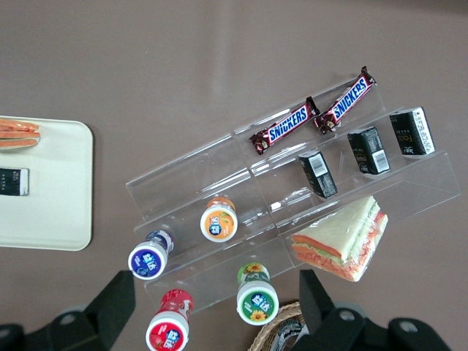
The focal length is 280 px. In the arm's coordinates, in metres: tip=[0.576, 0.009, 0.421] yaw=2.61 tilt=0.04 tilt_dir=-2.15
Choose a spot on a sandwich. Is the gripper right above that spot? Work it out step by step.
Sandwich: pixel (338, 244)
Going straight down, the gripper lands at: (233, 183)
Gap right in the picture ≈ 0.135 m
Gap up in the picture ≈ -0.053 m
Picture right, in the arm's axes = (cos(yaw), sin(yaw)) = (cos(2.61), sin(2.61)) = (-0.862, 0.507)
Picture up, in the arm's axes = (-sin(yaw), cos(yaw)) = (-0.507, -0.862)
Move = gap right · picture right + gap up · picture up = 0.135 · (-0.862, 0.507) + (-0.053) · (-0.507, -0.862) = (-0.089, 0.114) m
New position = tip + move = (0.576, 0.009) + (-0.089, 0.114) = (0.487, 0.123) m
Distance to move = √((-0.089)² + 0.114²) = 0.145 m
Lined up (within 0.02 m)? 0.145 ≥ 0.02, so no
